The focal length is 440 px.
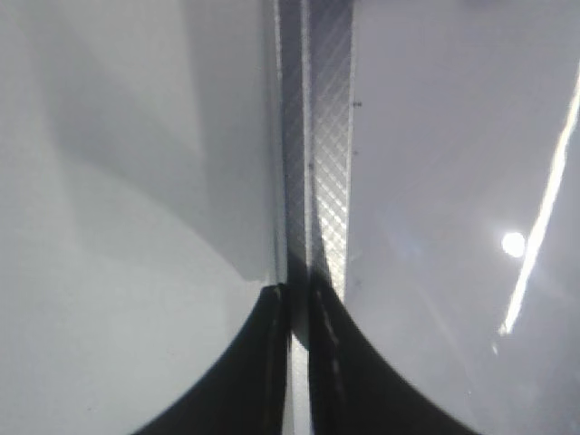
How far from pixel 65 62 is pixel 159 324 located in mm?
96

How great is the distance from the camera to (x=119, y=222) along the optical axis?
0.468 ft

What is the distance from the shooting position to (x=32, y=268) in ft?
0.48

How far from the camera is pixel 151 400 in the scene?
0.19m

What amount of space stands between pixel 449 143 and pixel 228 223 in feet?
0.25

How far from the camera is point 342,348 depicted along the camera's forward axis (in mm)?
86

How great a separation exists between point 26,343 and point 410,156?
14.8 cm

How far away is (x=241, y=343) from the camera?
0.09 meters

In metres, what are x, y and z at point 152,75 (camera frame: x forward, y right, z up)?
(0.122, -0.037, 0.035)

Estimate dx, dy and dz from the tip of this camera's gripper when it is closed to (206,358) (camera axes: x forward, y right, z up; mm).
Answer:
(59, -36, -27)

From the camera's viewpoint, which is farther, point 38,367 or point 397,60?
point 38,367

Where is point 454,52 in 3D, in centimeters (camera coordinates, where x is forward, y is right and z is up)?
(12.5, 4.6, 4.2)

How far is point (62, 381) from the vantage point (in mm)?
172

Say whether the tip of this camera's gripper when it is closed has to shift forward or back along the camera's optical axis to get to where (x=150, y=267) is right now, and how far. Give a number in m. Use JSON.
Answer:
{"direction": "forward", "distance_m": 0.033}

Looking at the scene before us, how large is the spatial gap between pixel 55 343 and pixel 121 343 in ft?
0.07

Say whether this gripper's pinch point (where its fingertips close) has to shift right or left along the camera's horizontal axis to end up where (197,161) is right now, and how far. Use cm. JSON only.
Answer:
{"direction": "left", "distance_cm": 3.1}

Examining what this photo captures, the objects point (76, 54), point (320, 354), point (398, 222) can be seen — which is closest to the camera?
point (320, 354)

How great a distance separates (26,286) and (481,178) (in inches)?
6.09

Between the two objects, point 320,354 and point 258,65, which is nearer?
point 320,354

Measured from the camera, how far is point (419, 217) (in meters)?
0.15

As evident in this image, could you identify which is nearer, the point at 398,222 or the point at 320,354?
the point at 320,354

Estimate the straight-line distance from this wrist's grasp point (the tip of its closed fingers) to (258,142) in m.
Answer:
0.06

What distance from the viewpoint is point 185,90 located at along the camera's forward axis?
0.12m

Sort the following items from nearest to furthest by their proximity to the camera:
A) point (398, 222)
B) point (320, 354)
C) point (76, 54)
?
point (320, 354)
point (76, 54)
point (398, 222)

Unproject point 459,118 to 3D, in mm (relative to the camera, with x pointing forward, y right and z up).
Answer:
(136, 52, 26)

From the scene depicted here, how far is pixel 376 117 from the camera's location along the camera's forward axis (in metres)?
0.13
